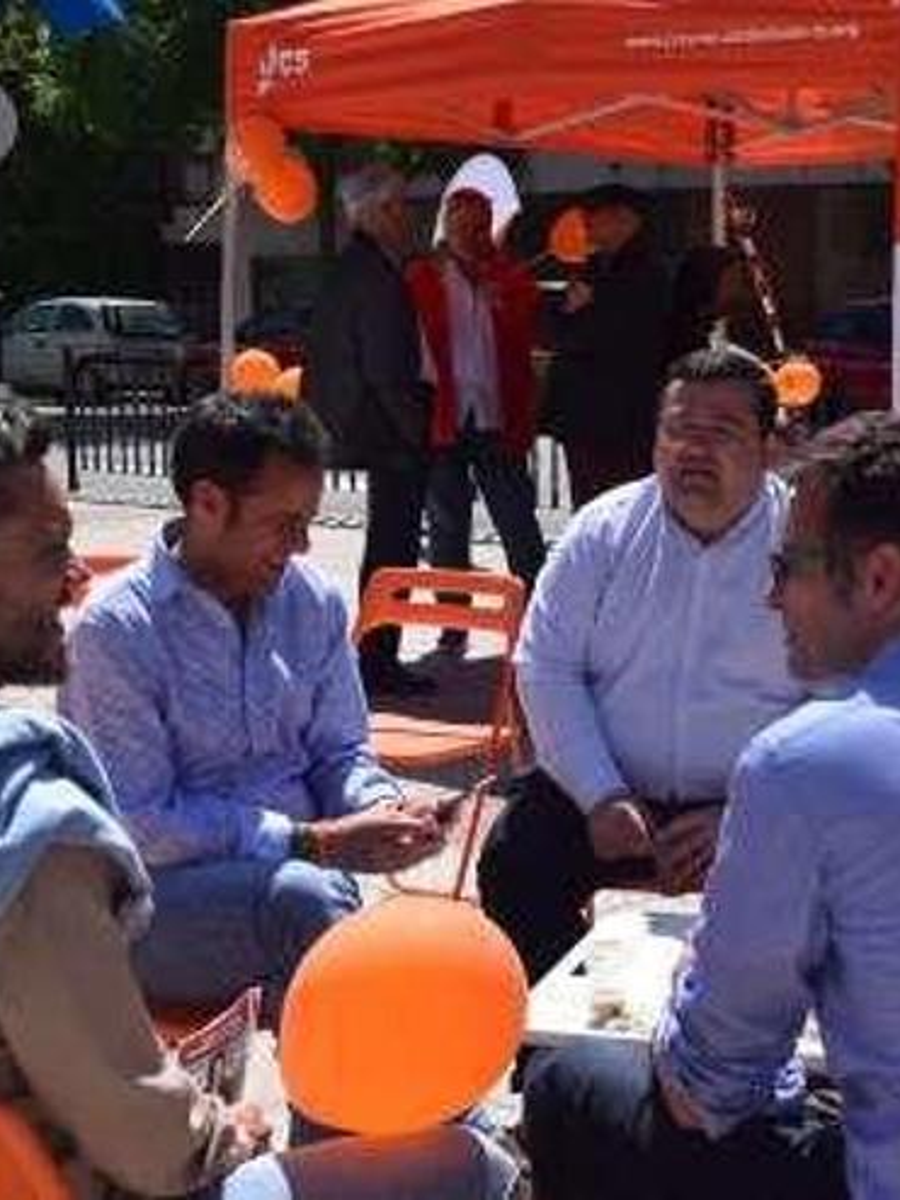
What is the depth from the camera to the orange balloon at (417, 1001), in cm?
242.8
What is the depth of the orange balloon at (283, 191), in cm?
939.8
